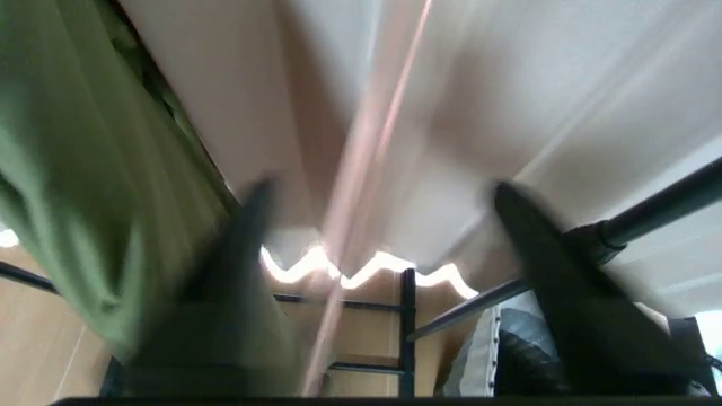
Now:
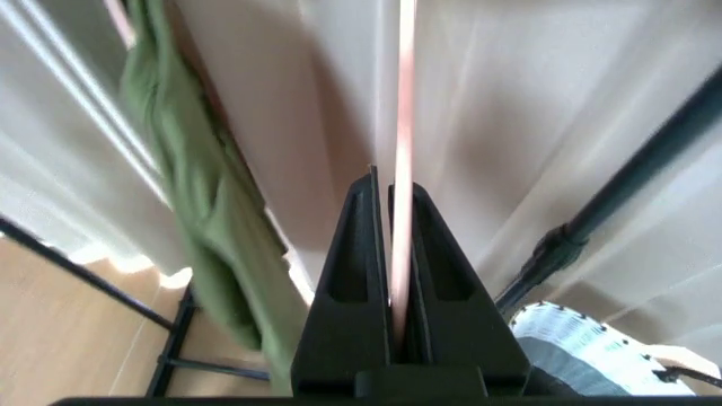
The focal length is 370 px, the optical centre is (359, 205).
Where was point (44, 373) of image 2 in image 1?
out of view
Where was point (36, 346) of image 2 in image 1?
out of view
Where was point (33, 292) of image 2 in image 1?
out of view
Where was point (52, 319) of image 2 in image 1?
out of view
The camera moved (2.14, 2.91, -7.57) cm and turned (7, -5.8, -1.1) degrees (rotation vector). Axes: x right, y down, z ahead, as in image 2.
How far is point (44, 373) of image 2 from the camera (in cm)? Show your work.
In image 1: out of view, so can't triangulate
Depth by eye ≈ 104.9 cm
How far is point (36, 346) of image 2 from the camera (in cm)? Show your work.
In image 1: out of view, so can't triangulate
Depth by eye ≈ 107.9 cm
